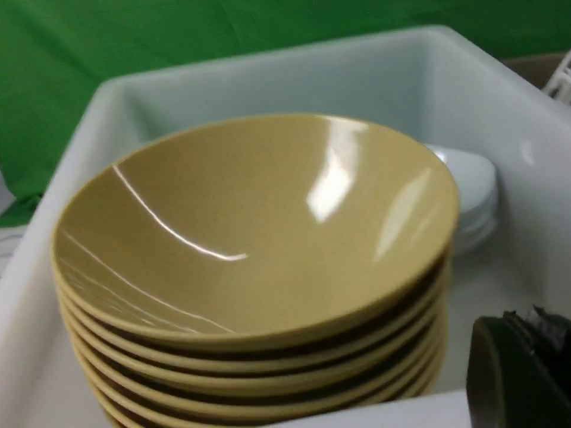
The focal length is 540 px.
[request] Tell me if the bowls near column 253, row 226 is beyond 30 in from the camera. Return JSON.
[reply] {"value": false}
[request] Please report the distance between the lens and point column 533, row 100. (in inches) A rough figure will do. Return JSON.
[reply] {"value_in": 17}
[request] Quick one: point column 233, row 123 or point column 526, row 261, which is farther out from the camera? Return JSON.
[reply] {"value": "point column 526, row 261"}
[request] what is the distance from camera to point column 468, row 219 minus the distance to point column 84, row 230
(in inches) A rough figure will do. Return JSON.
[reply] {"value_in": 5}
[request] What depth does the camera see the green cloth near column 21, row 89 at in inches? A rough figure will do. Return JSON.
[reply] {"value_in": 25}
[request] Does point column 300, row 386 appear closer to the camera than point column 412, row 131 in this picture? Return JSON.
[reply] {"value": true}
